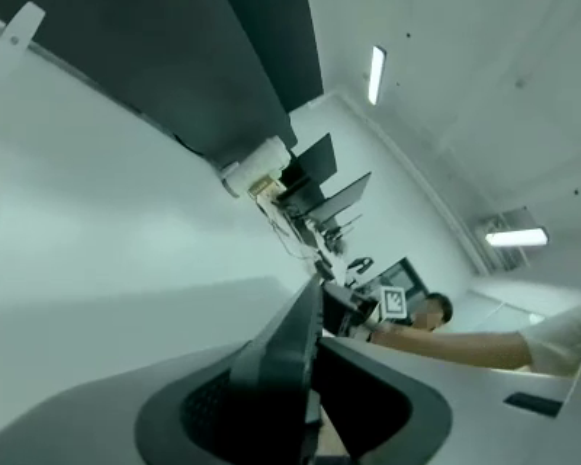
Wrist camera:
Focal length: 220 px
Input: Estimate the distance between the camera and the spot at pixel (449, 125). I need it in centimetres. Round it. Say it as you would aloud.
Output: two hundred ninety-seven centimetres
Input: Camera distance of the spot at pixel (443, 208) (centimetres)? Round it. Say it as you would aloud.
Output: three hundred eighty-three centimetres
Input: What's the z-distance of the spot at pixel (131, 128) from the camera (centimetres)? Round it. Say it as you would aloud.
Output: thirty centimetres
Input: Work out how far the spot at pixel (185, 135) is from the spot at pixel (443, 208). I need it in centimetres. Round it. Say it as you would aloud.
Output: four hundred sixty-nine centimetres
